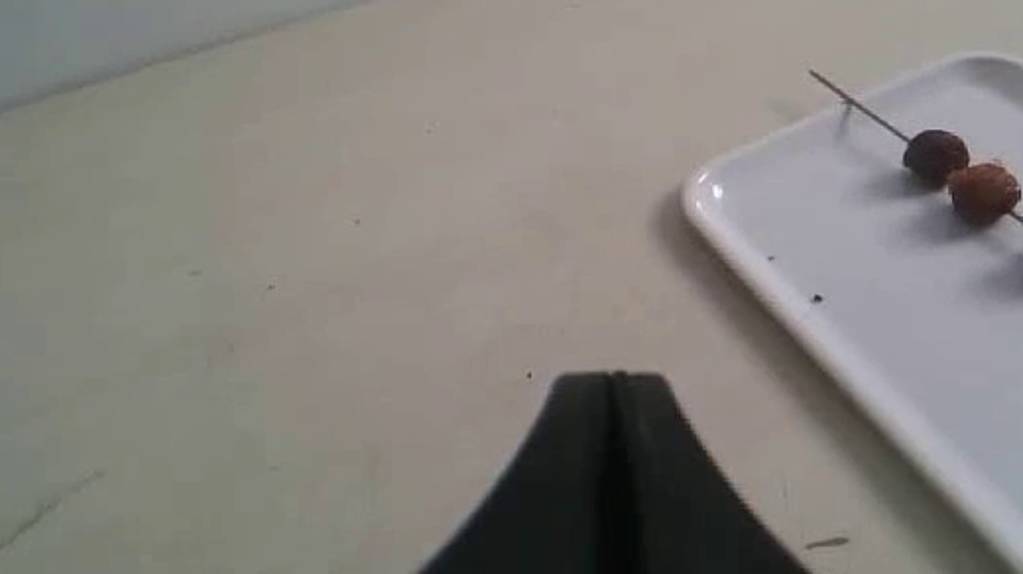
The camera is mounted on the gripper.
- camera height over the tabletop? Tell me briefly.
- The camera is at 302 mm.
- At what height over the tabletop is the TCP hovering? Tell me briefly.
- The tips are 202 mm up.
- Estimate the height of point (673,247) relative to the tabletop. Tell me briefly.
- Its height is 0 mm.
